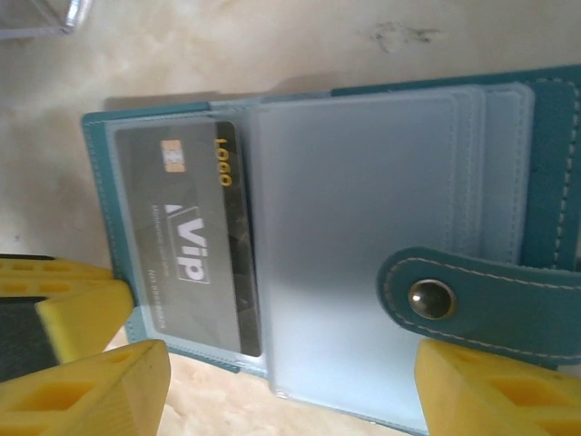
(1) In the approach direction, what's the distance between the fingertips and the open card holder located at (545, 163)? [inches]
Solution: 0.2 inches
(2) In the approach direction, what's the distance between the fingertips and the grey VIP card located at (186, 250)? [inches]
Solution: 1.7 inches
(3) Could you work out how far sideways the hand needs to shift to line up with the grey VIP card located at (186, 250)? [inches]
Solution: Left 1.5 inches
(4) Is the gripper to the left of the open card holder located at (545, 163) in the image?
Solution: Yes
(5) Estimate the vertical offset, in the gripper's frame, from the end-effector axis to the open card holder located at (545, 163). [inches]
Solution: Up 2.0 inches
